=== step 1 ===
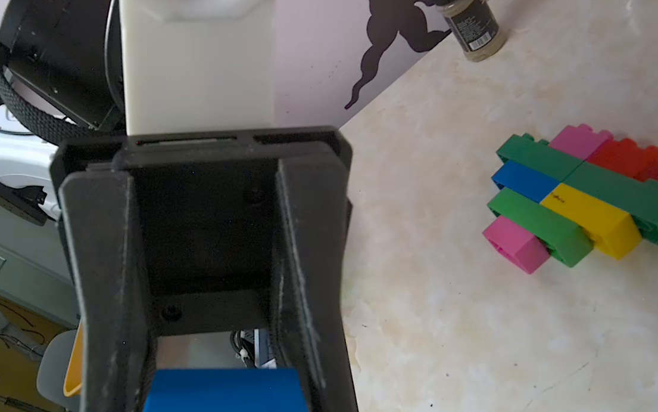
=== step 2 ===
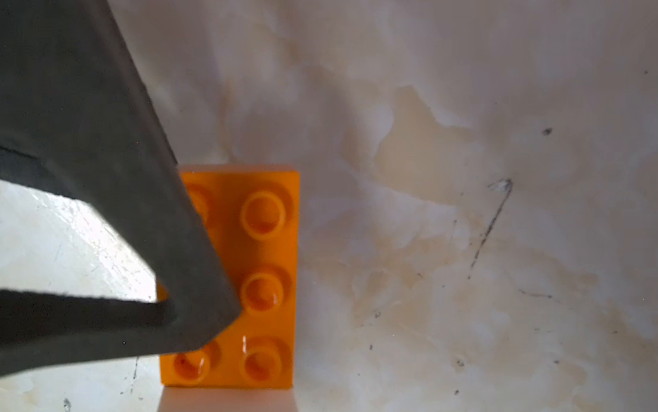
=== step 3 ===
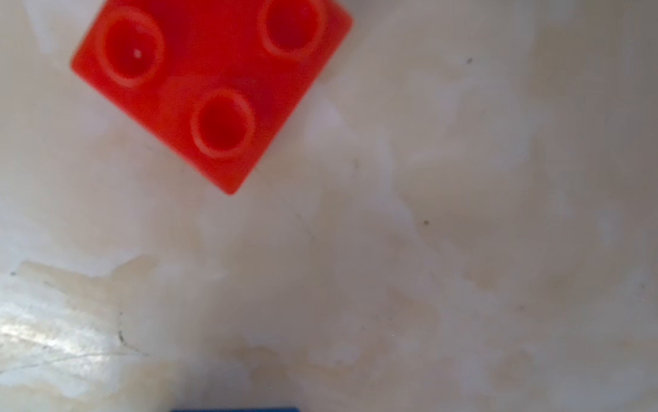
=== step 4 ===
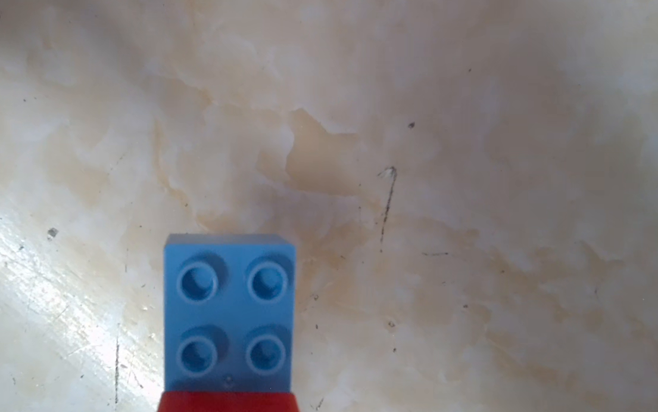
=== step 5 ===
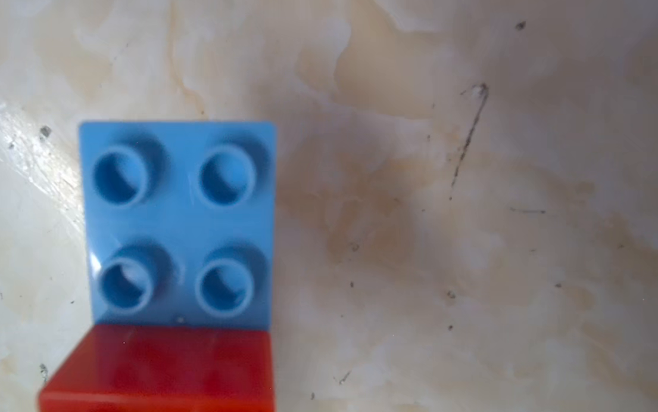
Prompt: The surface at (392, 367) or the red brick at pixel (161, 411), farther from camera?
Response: The surface at (392, 367) sits farther back.

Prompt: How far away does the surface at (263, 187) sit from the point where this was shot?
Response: Depth: 68 mm.

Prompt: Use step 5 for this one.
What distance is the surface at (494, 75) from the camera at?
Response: The surface at (494, 75) sits about 150 mm away.

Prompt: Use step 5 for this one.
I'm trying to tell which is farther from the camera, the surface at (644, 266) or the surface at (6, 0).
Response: The more distant is the surface at (644, 266).

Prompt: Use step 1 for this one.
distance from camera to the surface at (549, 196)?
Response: The surface at (549, 196) sits about 348 mm away.

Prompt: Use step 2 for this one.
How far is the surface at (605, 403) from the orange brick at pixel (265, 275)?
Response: Just about 164 mm.

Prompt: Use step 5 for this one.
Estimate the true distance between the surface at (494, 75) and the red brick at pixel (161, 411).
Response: Close to 140 mm.

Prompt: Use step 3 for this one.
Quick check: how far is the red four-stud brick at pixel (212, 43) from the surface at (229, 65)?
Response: Straight line: 4 mm.

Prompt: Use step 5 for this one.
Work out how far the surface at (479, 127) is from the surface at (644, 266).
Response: My estimate is 76 mm.

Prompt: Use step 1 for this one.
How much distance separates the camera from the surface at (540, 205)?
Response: It's about 348 mm away.

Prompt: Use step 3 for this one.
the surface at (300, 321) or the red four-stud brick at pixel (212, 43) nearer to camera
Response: It looks like the red four-stud brick at pixel (212, 43) is nearer.

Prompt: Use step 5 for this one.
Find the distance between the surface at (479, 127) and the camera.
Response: 151 mm.

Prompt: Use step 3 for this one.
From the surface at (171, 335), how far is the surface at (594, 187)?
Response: Approximately 99 mm.

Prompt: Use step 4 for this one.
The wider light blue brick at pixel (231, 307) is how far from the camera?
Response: Roughly 92 mm.

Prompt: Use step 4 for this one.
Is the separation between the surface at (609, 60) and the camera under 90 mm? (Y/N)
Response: N

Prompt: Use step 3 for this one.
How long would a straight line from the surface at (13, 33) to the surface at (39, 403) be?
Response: roughly 75 mm

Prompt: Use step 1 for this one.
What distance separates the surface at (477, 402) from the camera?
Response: Close to 323 mm.

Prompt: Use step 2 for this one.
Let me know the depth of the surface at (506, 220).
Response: I'd estimate 157 mm.

